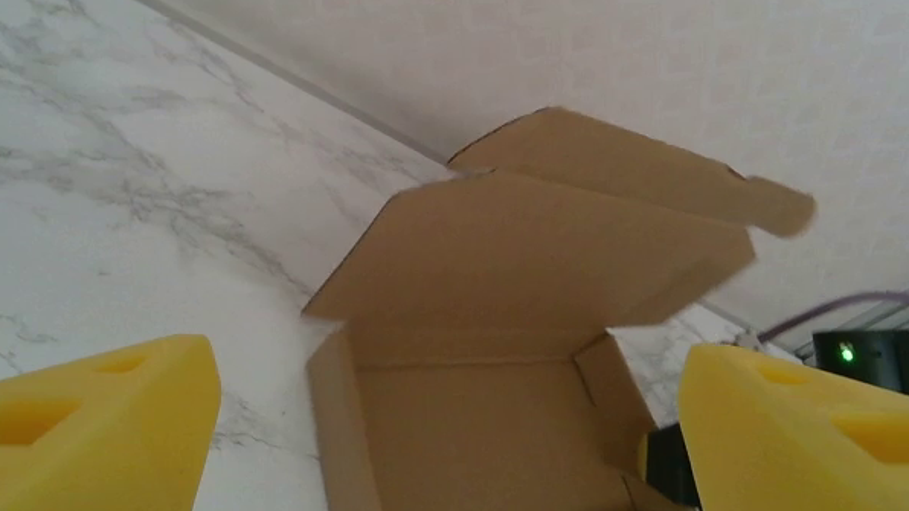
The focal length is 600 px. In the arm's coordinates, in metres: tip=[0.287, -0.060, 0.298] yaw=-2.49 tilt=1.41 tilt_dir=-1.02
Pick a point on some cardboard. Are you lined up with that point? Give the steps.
Cardboard: at (482, 417)
Going straight down, the gripper lands: below the image
Gap right in the image ≈ 0.214 m
Gap up in the image ≈ 0.182 m
Image right, in the arm's axes = (cos(yaw), sin(yaw)) = (cos(-2.49), sin(-2.49)) = (-0.795, -0.606)
Image up, in the arm's axes = (-sin(yaw), cos(yaw)) = (0.606, -0.795)
Move = gap right × image right + gap up × image up = 0.214 × (-0.795, -0.606) + 0.182 × (0.606, -0.795) = (-0.060, -0.274) m
Target = tip + move = (0.287, -0.060) + (-0.060, -0.274) = (0.227, -0.334) m
Distance to move = √((-0.060)² + (-0.274)²) = 0.280 m
Lined up (within 0.02 m)? 0.280 ≥ 0.02, so no
